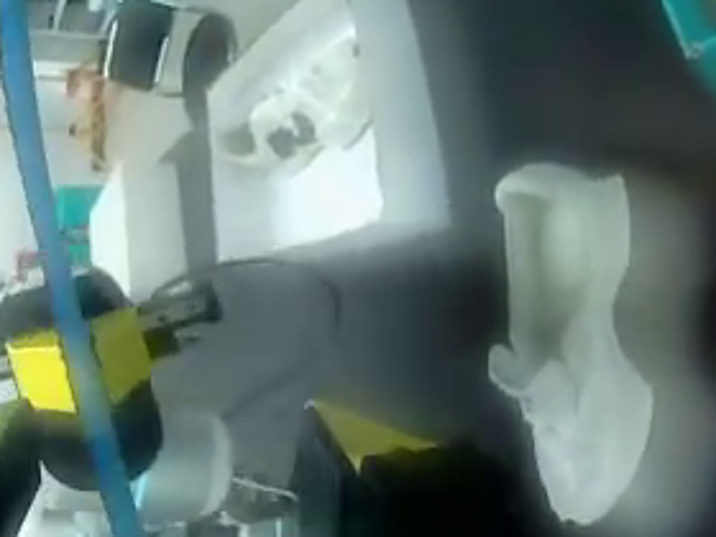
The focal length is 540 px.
> which one closer to camera, the point at column 264, row 208 or the point at column 152, row 121? Answer in a sentence.
Of the point at column 264, row 208 and the point at column 152, row 121, the lower depth value goes to the point at column 264, row 208.
> how far away is the point at column 62, row 49 from the camera in this shot
Answer in a sentence.
The distance between the lens and the point at column 62, row 49 is 4.09 m.
> Is the point at column 308, row 262 at a shallower depth than the point at column 129, row 131?
Yes.
> Tell me the distance from the camera to the point at column 210, row 29. Answer in a sentence.
The point at column 210, row 29 has a depth from the camera of 1.50 m.
> Along the viewing direction, how far away is the point at column 72, row 221? Answer in a sentence.
The depth at the point at column 72, row 221 is 1.65 m.
